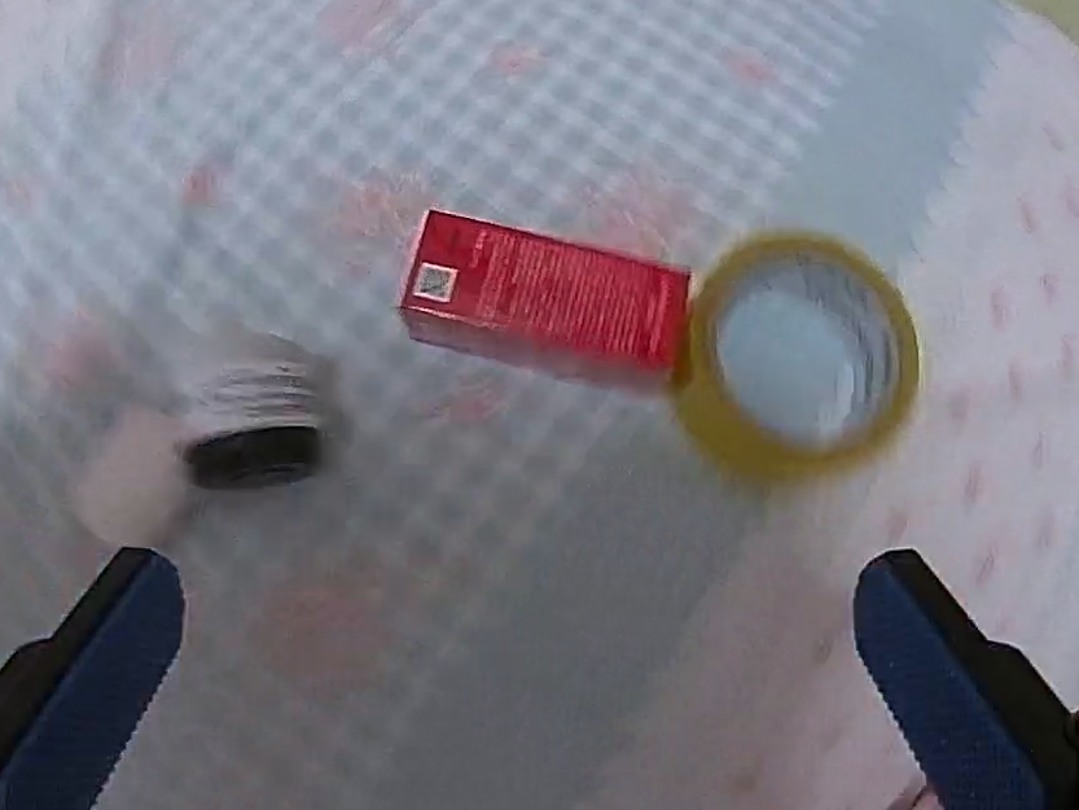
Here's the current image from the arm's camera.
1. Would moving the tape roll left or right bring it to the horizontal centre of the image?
Left
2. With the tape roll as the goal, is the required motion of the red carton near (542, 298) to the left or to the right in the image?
Right
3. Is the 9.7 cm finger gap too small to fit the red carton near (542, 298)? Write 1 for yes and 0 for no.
0
